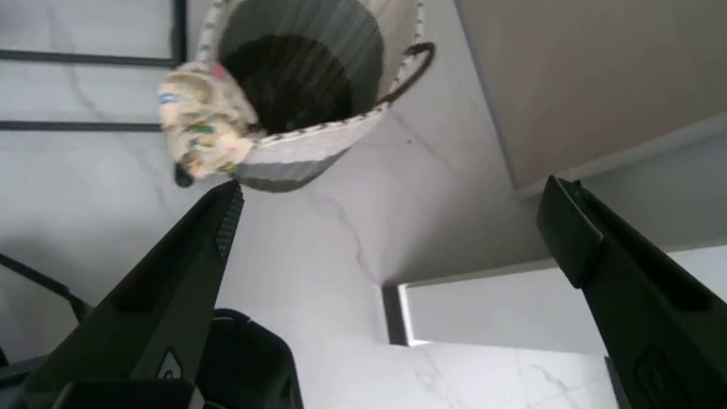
I'd like to know which is nearer the camera: the surface at 456,333 or the surface at 617,20.
The surface at 456,333

What's the camera depth reading for the surface at 553,298?
Approx. 24.1 inches

Length of the straight line joining the surface at 551,126 and the surface at 251,129?
Approx. 39.6 inches

